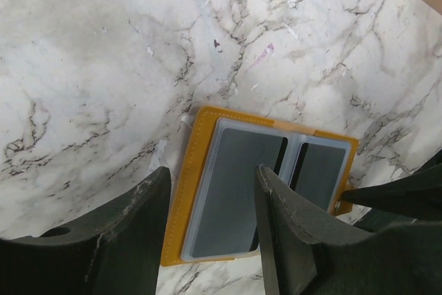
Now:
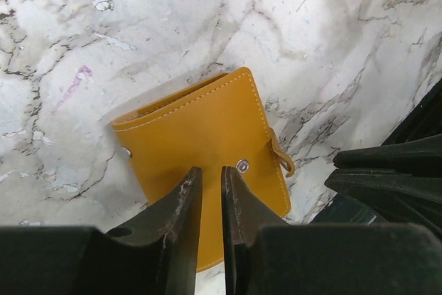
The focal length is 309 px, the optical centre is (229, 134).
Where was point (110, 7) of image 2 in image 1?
[295, 7]
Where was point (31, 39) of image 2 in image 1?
[250, 17]
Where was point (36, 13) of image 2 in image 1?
[257, 1]
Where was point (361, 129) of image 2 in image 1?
[416, 144]
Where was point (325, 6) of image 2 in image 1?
[415, 38]
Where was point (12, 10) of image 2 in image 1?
out of view
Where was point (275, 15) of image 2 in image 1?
[384, 38]
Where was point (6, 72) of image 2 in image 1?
[230, 36]
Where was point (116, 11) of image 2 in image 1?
[298, 11]
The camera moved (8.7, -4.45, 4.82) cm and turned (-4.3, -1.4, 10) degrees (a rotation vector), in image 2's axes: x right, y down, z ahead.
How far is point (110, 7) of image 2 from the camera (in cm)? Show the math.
In image 1: (295, 7)
Lens distortion: small
Corrected for the turn = (295, 7) rotated by (4.3, 1.4, -10) degrees = (279, -32)
Parallax in x = 279 - 110 = 169 px
Pixels from centre = 279 - 229 = 50 px
Depth = (focal length * move right - pixels from centre * move ahead) / parallax = (309 * 8.7 - 50 * 4.82) / 169 = (2688.3 - 241) / 169 = 2447.3 / 169 = 14.5 cm
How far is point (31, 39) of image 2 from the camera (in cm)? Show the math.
In image 1: (250, 17)
Lens distortion: small
Corrected for the turn = (250, 17) rotated by (4.3, 1.4, -10) degrees = (235, -13)
Parallax in x = 235 - 31 = 204 px
Pixels from centre = 235 - 229 = 6 px
Depth = (focal length * move right - pixels from centre * move ahead) / parallax = (309 * 8.7 - 6 * 4.82) / 204 = (2688.3 - 28.92) / 204 = 2659.38 / 204 = 13.0 cm
